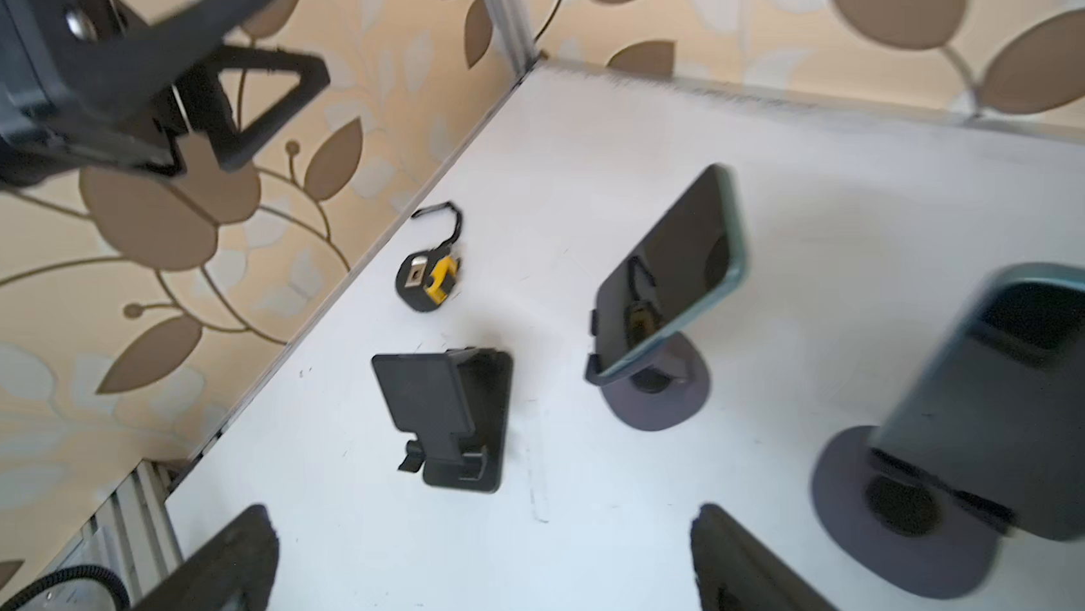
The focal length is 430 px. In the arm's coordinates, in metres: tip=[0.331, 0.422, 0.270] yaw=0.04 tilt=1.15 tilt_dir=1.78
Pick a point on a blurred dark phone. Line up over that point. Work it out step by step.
Blurred dark phone: pixel (987, 401)
Where the gripper would land: (620, 598)
Gap right in the picture ≈ 0.165 m
Gap up in the picture ≈ 0.047 m
Picture right, in the arm's axes = (cos(yaw), sin(yaw)) = (cos(0.04), sin(0.04)) = (0.999, 0.040)
Picture up, in the arm's axes = (-sin(yaw), cos(yaw)) = (-0.040, 0.999)
Move = gap right * picture right + gap up * picture up = 0.165 * (0.999, 0.040) + 0.047 * (-0.040, 0.999) = (0.163, 0.054) m
Target = tip + move = (0.331, 0.422) + (0.163, 0.054) = (0.494, 0.476) m
Length of the move = sqrt(0.163^2 + 0.054^2) = 0.172 m
Lined up before moving (within 0.02 m)? 0.172 >= 0.02, so no
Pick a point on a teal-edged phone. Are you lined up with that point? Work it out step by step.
Teal-edged phone: pixel (673, 274)
Where the gripper would land: (620, 598)
Gap right in the picture ≈ 0.072 m
Gap up in the picture ≈ 0.133 m
Picture right, in the arm's axes = (cos(yaw), sin(yaw)) = (cos(0.04), sin(0.04)) = (0.999, 0.040)
Picture up, in the arm's axes = (-sin(yaw), cos(yaw)) = (-0.040, 0.999)
Move = gap right * picture right + gap up * picture up = 0.072 * (0.999, 0.040) + 0.133 * (-0.040, 0.999) = (0.067, 0.136) m
Target = tip + move = (0.331, 0.422) + (0.067, 0.136) = (0.398, 0.558) m
Length of the move = sqrt(0.067^2 + 0.136^2) = 0.152 m
Lined up (within 0.02 m)? 0.152 >= 0.02, so no
